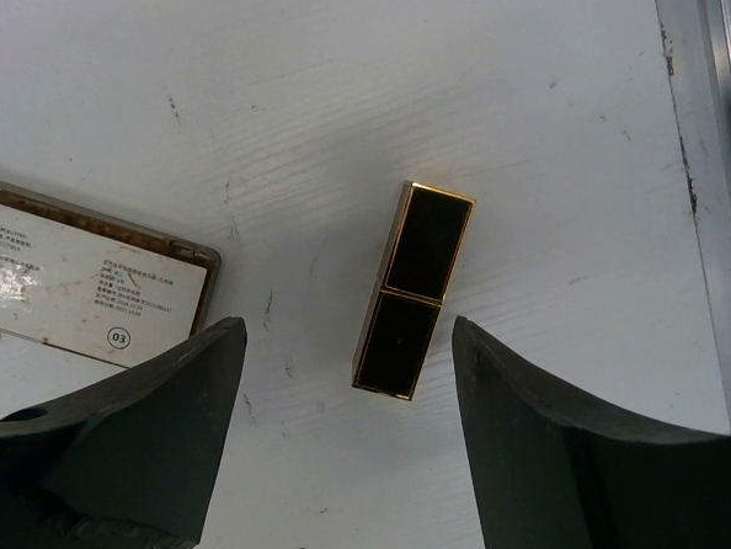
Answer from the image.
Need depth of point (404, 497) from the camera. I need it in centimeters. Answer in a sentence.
The range from the camera to point (404, 497) is 20.5cm.
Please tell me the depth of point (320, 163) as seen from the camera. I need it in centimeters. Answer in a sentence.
The camera depth at point (320, 163) is 17.5cm.
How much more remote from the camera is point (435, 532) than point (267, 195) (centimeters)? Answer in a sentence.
Behind point (267, 195), at a greater camera distance, sits point (435, 532), by 3.1cm.
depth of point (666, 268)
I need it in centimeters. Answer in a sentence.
Relative to the camera, point (666, 268) sits at a depth of 18.6cm.
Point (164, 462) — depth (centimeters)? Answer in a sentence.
The estimated depth of point (164, 462) from the camera is 9.3cm.
